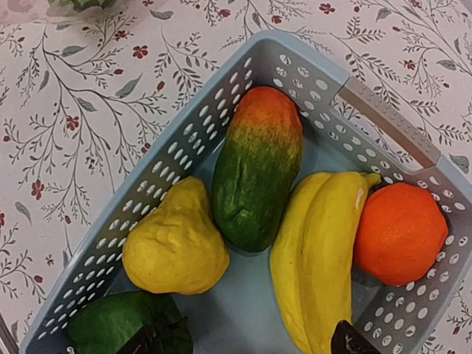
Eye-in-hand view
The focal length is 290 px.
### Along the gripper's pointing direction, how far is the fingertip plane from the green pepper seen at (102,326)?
1.9 inches.

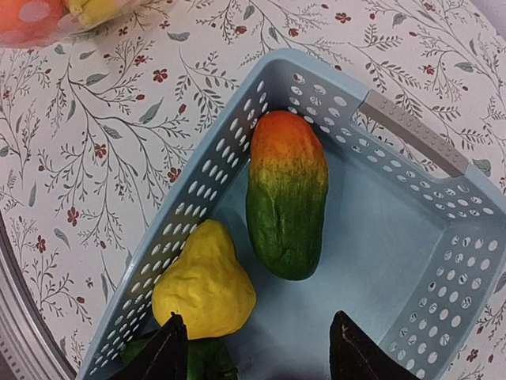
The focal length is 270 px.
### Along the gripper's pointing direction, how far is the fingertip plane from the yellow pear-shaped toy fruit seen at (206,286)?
2.2 inches.

